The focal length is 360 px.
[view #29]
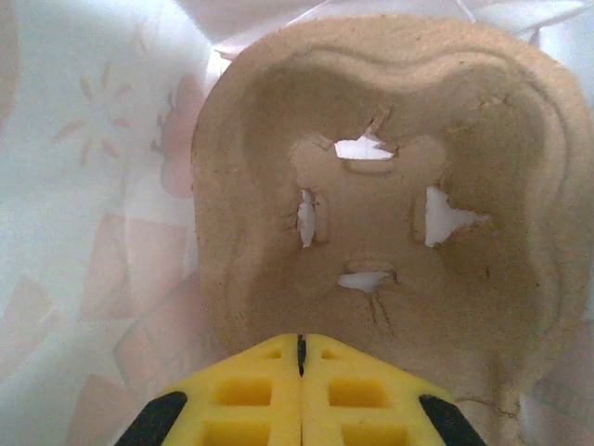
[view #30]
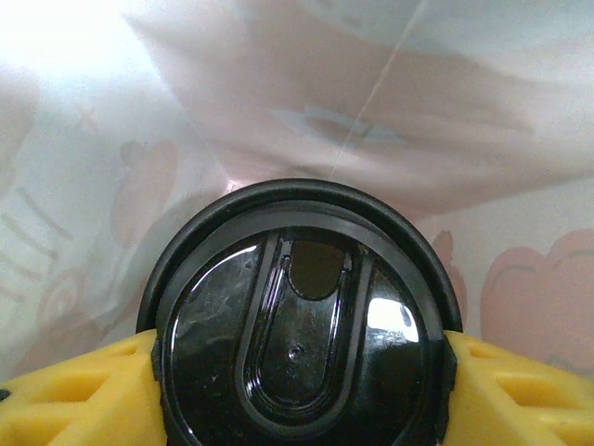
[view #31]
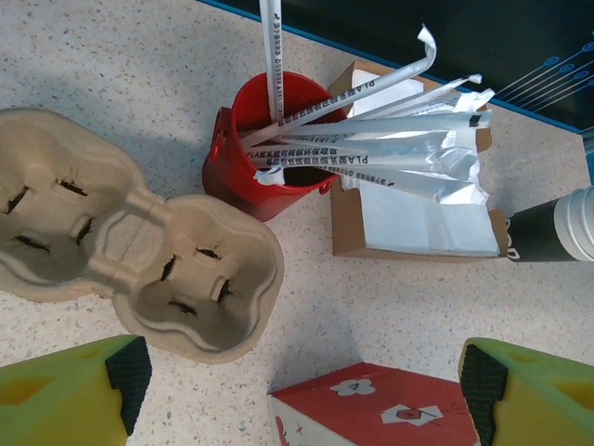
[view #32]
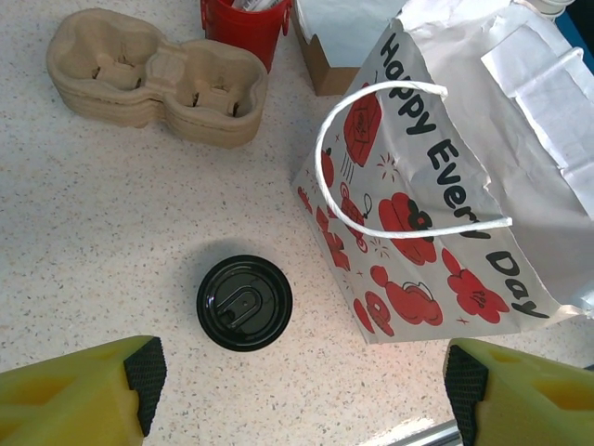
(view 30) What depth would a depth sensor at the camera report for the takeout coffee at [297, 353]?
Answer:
The camera is 3.3 inches from the takeout coffee at [297, 353].
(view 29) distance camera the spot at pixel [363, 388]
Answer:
I'd say 2.7 inches.
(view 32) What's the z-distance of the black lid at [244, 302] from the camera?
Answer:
Its depth is about 13.9 inches.
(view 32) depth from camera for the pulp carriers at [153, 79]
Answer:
Looks like 14.4 inches.
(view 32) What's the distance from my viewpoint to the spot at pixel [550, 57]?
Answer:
10.2 inches, roughly.
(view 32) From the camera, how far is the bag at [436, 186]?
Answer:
Estimated at 8.5 inches.
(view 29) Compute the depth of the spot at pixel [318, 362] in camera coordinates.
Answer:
Around 2.9 inches.
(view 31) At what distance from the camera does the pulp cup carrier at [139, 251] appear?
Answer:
Approximately 9.0 inches.
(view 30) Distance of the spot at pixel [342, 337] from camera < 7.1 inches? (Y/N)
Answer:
Y
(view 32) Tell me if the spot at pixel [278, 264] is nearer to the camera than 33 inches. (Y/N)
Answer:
Y
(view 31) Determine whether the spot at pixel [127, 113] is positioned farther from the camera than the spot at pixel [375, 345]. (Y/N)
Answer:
N
